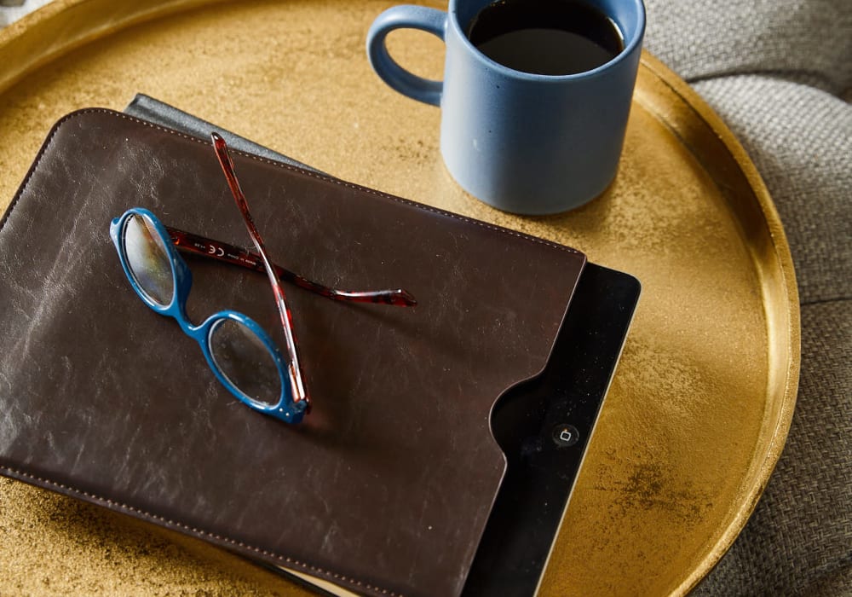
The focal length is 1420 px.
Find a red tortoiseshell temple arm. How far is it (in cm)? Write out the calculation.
Location: (269, 271)
Endpoints: (215, 133), (307, 409)
Span in pixels = √((307 - 215)² + (409 - 133)²) = 291 px
Actual span ≈ 14.0 cm
Distance = focal length · actual span / span in pixels = 1420 · 14.0 / 291 = 68.3 cm
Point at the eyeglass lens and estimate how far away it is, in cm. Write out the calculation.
Location: (148, 259)
Endpoints: (132, 215), (165, 305)
Span in pixels = √((165 - 132)² + (305 - 215)²) = 96 px
Actual span ≈ 4.6 cm
Distance = focal length · actual span / span in pixels = 1420 · 4.6 / 96 = 68.0 cm
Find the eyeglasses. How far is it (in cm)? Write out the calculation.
Location: (227, 327)
Endpoints: (128, 210), (309, 399)
Span in pixels = √((309 - 128)² + (399 - 210)²) = 262 px
Actual span ≈ 12.4 cm
Distance = focal length · actual span / span in pixels = 1420 · 12.4 / 262 = 67.2 cm
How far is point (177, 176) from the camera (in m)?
0.729
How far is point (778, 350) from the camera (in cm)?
76.8
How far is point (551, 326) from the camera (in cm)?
68.8
